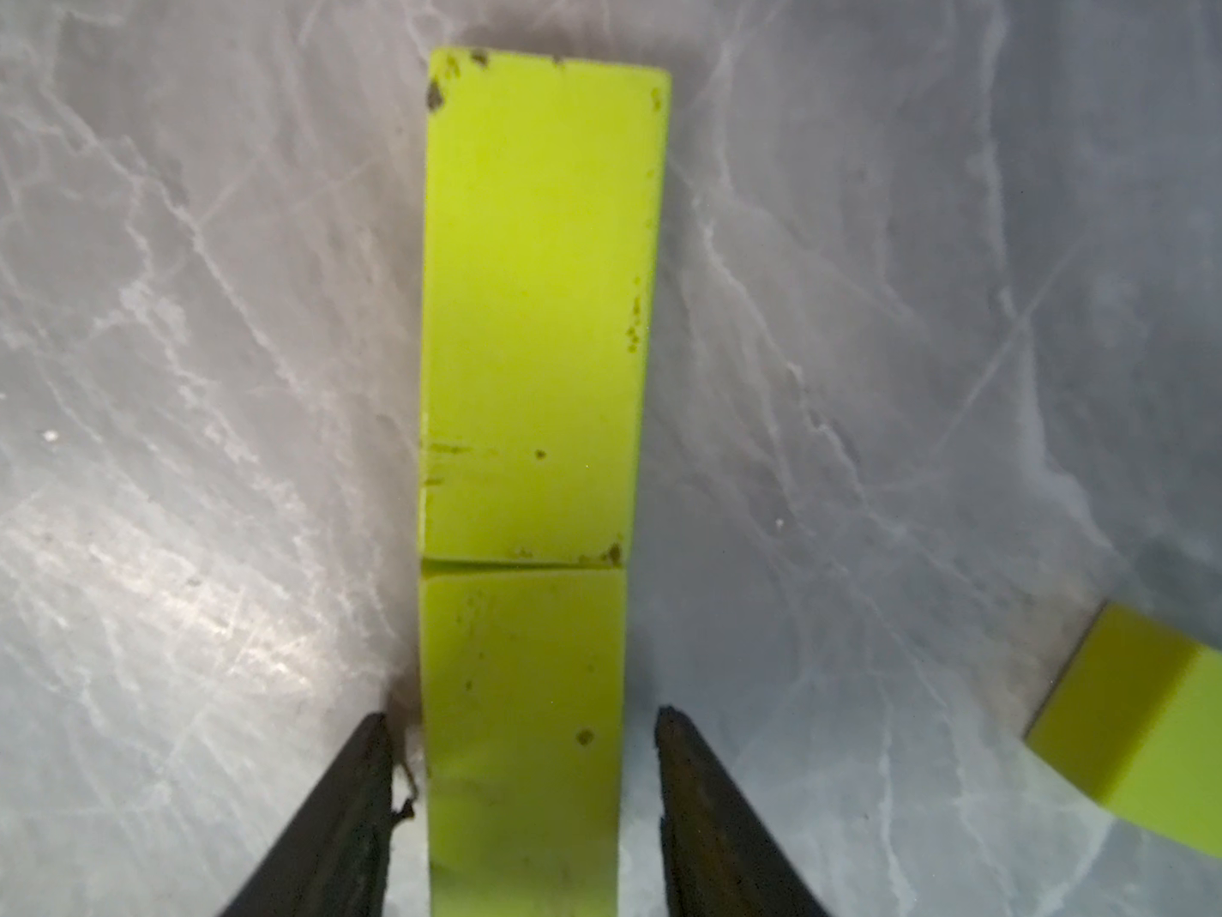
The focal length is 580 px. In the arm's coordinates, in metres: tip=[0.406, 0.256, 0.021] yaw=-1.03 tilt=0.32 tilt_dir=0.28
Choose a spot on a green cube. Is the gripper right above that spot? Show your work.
Green cube: pixel (1173, 770)
Where the gripper would land: (530, 746)
Gap right in the picture: about 0.106 m
Gap up in the picture: about -0.003 m
Picture right, in the arm's axes = (cos(yaw), sin(yaw)) = (cos(-1.03), sin(-1.03)) = (0.515, -0.857)
Picture up, in the arm's axes = (-sin(yaw), cos(yaw)) = (0.857, 0.515)
Move = gap right * picture right + gap up * picture up = 0.106 * (0.515, -0.857) + (-0.003) * (0.857, 0.515) = (0.052, -0.092) m
Goal = tip + move = (0.406, 0.256) + (0.052, -0.092) = (0.458, 0.164) m
Length of the move = sqrt(0.052^2 + (-0.092)^2) = 0.106 m
Lined up (within 0.02 m)? 0.106 >= 0.02, so no
